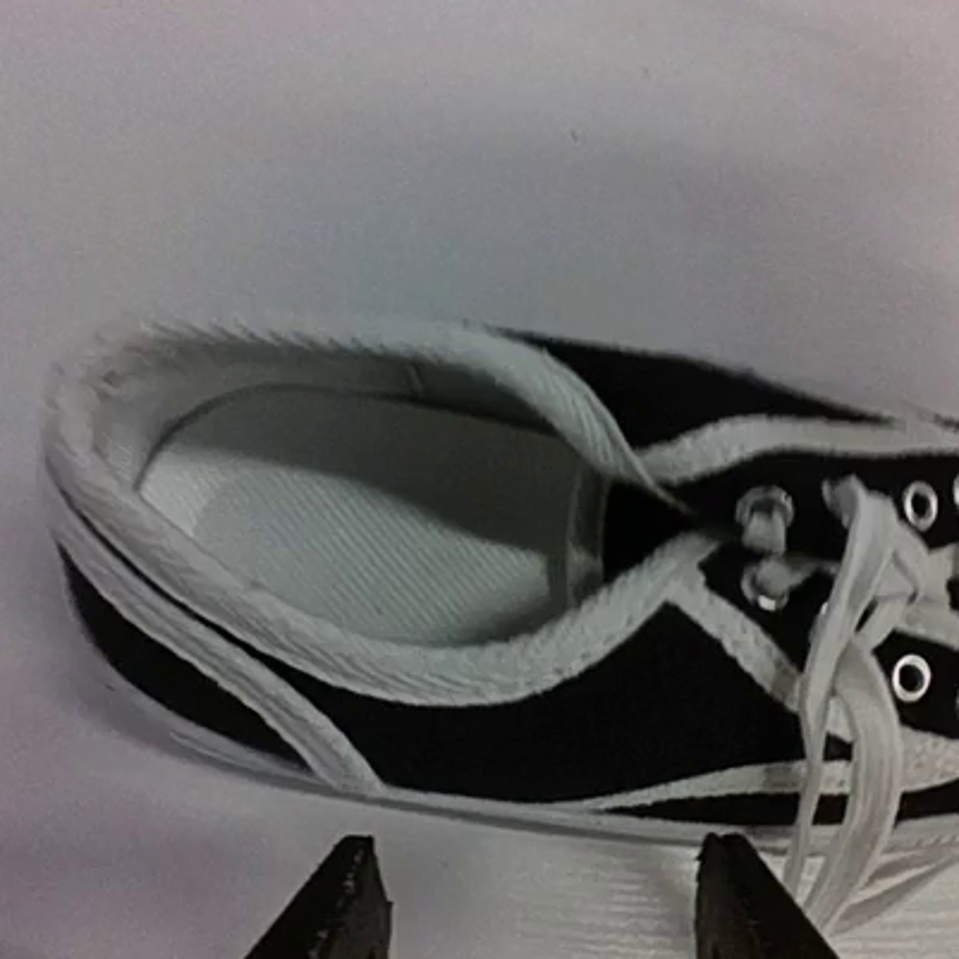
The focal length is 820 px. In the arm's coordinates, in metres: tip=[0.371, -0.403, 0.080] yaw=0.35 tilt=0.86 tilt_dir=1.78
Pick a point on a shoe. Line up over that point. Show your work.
Shoe: pixel (479, 572)
Spot straight below the gripper: (493, 844)
Error right in the picture ≈ -0.006 m
Error up in the picture ≈ 0.050 m
Picture right, in the arm's axes = (cos(yaw), sin(yaw)) = (cos(0.35), sin(0.35)) = (0.939, 0.343)
Picture up, in the arm's axes = (-sin(yaw), cos(yaw)) = (-0.343, 0.939)
Move = error right · picture right + error up · picture up = -0.006 · (0.939, 0.343) + 0.050 · (-0.343, 0.939) = (-0.023, 0.045) m
Goal = tip + move = (0.371, -0.403) + (-0.023, 0.045) = (0.348, -0.358) m
Length of the move = √((-0.023)² + 0.045²) = 0.051 m
Lined up already (within 0.02 m)? 0.051 ≥ 0.02, so no
